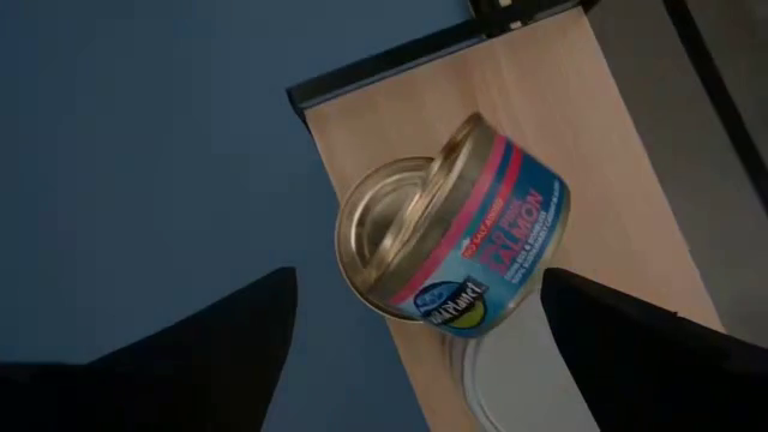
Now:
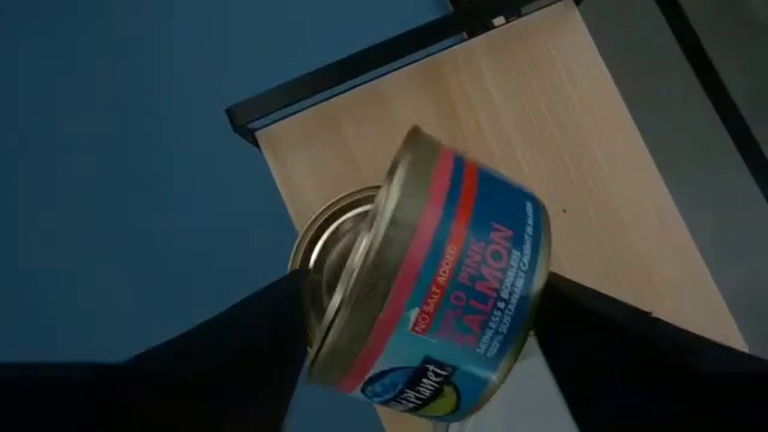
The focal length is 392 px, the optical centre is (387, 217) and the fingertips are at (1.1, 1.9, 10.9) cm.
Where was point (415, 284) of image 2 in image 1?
[470, 222]
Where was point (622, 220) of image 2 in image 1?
[616, 205]
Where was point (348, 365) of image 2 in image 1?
[409, 277]
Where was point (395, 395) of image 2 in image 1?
[438, 305]
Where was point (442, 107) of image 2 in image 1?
[465, 96]
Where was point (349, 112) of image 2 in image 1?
[386, 96]
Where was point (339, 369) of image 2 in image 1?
[401, 279]
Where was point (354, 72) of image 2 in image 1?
[393, 63]
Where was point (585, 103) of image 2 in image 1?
[588, 100]
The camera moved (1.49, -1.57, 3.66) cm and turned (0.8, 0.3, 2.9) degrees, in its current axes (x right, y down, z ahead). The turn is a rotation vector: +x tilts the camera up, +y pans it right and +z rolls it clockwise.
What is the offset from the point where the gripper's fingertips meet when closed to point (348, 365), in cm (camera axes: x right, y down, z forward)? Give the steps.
In image 1: (409, 277)
Lens distortion: small
Corrected for the turn = (409, 277) rotated by (-0.8, -0.3, -2.9) degrees = (410, 281)
Parallax in y = 281 - 365 = -84 px
Pixels from centre = 281 - 217 = 64 px
Depth = (focal length * move down - pixels from centre * move ahead) / parallax = (392 * (-1.57) - 64 * 3.66) / (-84) = (-615.44 - 234.24) / (-84) = -849.68 / (-84) = 10.1 cm
Right of the camera = (x - centre x) * depth / focal length = (348 - 387) * 10.1 / 392 = -1.0 cm
Down from the camera = (y - centre y) * depth / focal length = (365 - 217) * 10.1 / 392 = 3.8 cm
From the fingertips = (right, down, depth) - fingertips = (-1.0, 3.8, 10.1) - (1.1, 1.9, 10.9) = (-2.1, 1.9, -0.8) cm
Would the fingertips close on that exact spot? maybe
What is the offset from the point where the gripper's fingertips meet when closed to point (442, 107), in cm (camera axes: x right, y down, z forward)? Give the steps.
In image 1: (465, 96)
Lens distortion: small, but the point shifts too little to triangulate reliably
Depth by eye: about 21.4 cm
Right of the camera = (x - centre x) * depth / focal length = (442 - 387) * 21.4 / 392 = 3.0 cm
Down from the camera = (y - centre y) * depth / focal length = (107 - 217) * 21.4 / 392 = -6.0 cm
From the fingertips = (right, down, depth) - fingertips = (3.0, -6.0, 21.4) - (1.1, 1.9, 10.9) = (1.9, -7.9, 10.5) cm
Would the fingertips close on that exact spot? no
